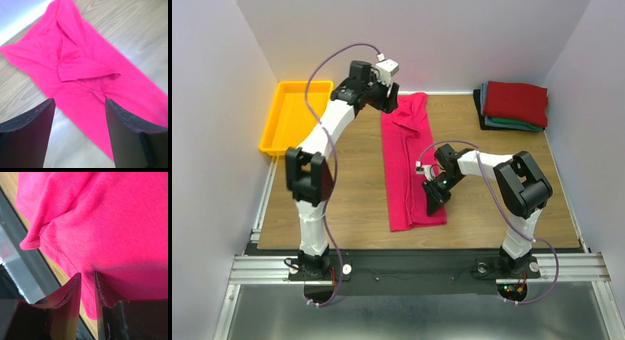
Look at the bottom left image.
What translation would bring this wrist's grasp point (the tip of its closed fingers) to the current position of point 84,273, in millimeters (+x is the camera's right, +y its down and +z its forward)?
(-3, -2, -1)

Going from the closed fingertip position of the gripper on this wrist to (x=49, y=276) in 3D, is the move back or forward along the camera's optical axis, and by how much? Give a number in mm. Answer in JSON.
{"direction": "forward", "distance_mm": 99}

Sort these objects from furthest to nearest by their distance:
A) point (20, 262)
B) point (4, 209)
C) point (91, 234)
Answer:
point (20, 262)
point (4, 209)
point (91, 234)

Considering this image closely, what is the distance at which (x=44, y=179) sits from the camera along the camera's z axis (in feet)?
0.42

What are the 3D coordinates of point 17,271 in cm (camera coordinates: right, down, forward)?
(-17.5, 4.1, 37.3)

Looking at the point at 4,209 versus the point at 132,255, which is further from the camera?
the point at 4,209

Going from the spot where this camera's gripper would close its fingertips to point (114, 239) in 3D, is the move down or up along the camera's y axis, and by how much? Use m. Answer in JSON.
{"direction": "up", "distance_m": 0.033}

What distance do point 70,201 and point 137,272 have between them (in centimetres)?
8.4

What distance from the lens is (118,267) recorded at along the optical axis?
0.12 metres

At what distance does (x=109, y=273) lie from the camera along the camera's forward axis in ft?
0.42

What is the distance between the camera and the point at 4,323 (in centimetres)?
3.3

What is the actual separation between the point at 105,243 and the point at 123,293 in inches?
1.91

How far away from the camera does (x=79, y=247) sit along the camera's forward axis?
13.7cm

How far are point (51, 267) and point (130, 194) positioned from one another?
179mm

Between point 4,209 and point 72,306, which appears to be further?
point 4,209

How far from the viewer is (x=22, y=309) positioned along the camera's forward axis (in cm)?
4.0

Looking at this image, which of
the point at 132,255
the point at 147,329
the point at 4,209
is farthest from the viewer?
the point at 4,209

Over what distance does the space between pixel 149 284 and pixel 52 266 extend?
0.532ft

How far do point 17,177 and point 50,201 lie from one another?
67mm

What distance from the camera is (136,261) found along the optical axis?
0.10 m

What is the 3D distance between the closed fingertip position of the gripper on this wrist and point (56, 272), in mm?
95

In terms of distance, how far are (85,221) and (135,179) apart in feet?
0.17

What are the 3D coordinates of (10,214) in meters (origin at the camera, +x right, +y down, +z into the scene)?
(-0.121, -0.068, 0.234)

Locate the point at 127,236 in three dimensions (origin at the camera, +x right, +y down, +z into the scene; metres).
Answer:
(0.032, -0.015, 0.100)

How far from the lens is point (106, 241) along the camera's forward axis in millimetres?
114

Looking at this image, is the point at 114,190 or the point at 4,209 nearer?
the point at 114,190

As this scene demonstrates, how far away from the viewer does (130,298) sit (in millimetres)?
119
